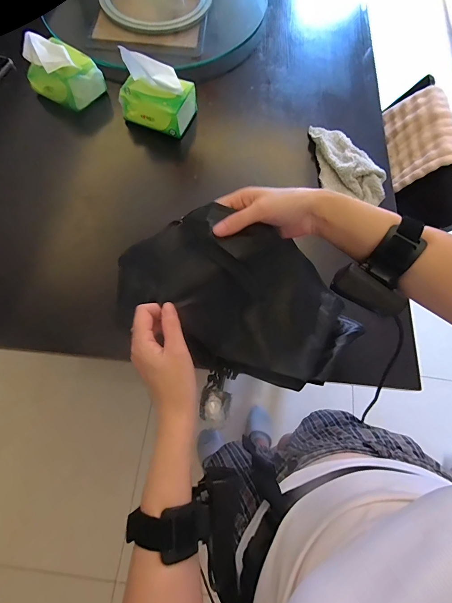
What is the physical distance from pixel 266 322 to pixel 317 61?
75.8cm

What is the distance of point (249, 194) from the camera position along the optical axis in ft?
1.07

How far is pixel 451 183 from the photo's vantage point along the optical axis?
0.65 metres

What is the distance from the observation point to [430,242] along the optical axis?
0.928 ft

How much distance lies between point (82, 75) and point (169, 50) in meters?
0.28

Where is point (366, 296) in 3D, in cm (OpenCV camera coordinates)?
(14.3, -0.6, 31.1)

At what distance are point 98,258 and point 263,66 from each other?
0.76m

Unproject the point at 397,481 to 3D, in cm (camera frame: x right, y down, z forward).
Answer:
(18.0, 18.7, 33.6)

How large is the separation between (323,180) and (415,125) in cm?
35.5

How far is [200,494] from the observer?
0.30 metres

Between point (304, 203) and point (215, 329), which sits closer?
point (304, 203)

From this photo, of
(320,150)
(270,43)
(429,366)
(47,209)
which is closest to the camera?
(320,150)

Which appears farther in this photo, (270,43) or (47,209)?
(47,209)

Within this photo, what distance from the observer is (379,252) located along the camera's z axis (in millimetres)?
301

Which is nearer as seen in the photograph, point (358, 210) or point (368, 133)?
point (358, 210)

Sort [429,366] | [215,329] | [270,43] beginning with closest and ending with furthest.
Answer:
[215,329], [270,43], [429,366]

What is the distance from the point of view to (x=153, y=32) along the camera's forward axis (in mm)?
749

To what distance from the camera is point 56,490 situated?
1510 millimetres

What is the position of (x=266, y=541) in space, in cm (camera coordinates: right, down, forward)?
(4.3, 24.7, 33.5)

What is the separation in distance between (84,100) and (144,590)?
80.5cm

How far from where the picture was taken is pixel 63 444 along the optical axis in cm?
160.3

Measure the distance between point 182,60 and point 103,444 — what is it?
5.865 feet

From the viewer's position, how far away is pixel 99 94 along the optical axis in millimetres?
652
